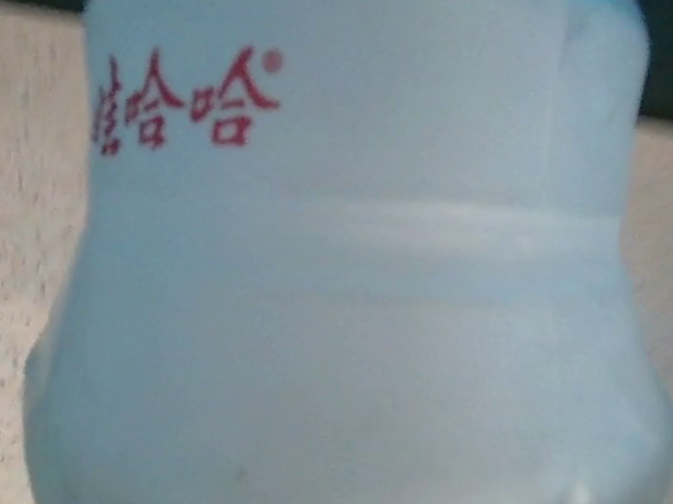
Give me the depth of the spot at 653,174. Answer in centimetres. roughly 43.4 centimetres
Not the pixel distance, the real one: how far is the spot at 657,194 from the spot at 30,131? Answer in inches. roughly 15.4 inches
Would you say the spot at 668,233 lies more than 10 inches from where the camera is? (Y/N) Y
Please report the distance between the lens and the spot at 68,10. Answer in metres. roughly 0.407 metres
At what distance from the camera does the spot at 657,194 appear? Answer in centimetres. roughly 42.9 centimetres
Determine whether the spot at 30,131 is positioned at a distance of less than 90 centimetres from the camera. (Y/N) Y
